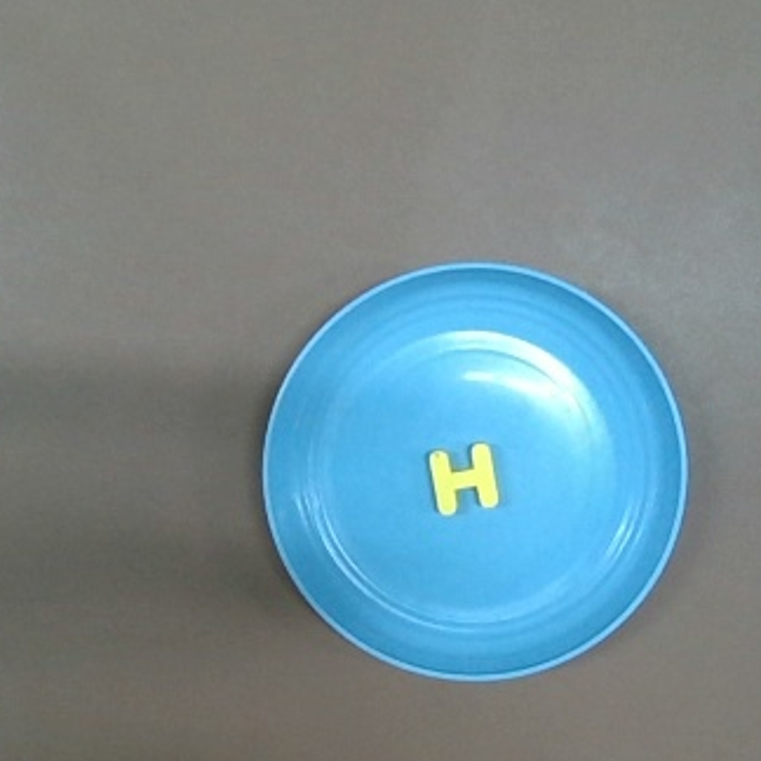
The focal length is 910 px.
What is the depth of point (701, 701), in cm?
46.5
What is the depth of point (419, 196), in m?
0.432
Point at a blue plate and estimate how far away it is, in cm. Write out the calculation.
Position in the image: (473, 454)
Opposite edges: (264, 470), (684, 470)
Span in the image = 684 - 264 = 420 px
True span: about 19.8 cm
Distance from the camera = focal length * true span / span in the image = 910 * 19.8 / 420 = 42.9 cm
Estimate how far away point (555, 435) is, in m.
0.440
